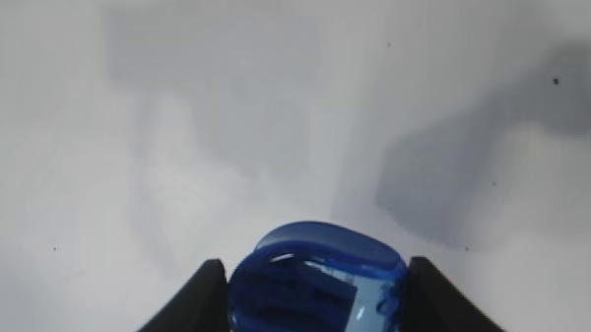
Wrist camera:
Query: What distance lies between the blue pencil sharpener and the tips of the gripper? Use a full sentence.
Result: The Euclidean distance from the gripper fingertips to the blue pencil sharpener is 1.4 cm.
